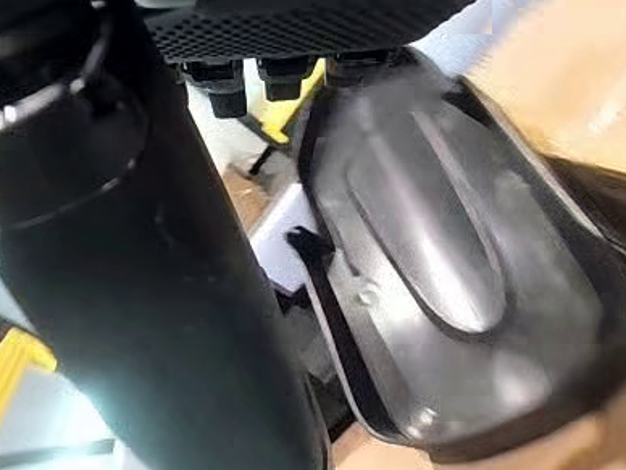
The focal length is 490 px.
Input: How far is the surface at (596, 270) from me, looking through this camera? Round it. Answer in a sentence.
Output: The photo places the surface at (596, 270) at a depth of 23 cm.
Input: Could you check if the surface at (471, 97) is closer to the camera than 20 cm? Write 1 for yes and 0 for no.
Output: 0
Input: Give me the depth of the surface at (434, 396). Round it. Answer in a sentence.
Output: From the lens, the surface at (434, 396) is about 26 cm away.
Input: Out of the surface at (347, 243) and the surface at (521, 183), which one is the farther away? Answer in a sentence.
Output: Seen from the camera, of the surface at (347, 243) and the surface at (521, 183) the further one is the surface at (347, 243).
Input: State how much farther from the camera the surface at (494, 188) is than the surface at (186, 34). Round it. Answer in a sentence.
Output: The front-to-back separation from the surface at (186, 34) back to the surface at (494, 188) is 20 cm.
Input: how far away is the surface at (186, 34) from the surface at (494, 188)
Round it. Answer in a sentence.
Output: The surface at (186, 34) lies at a distance from the surface at (494, 188) of about 23 cm.
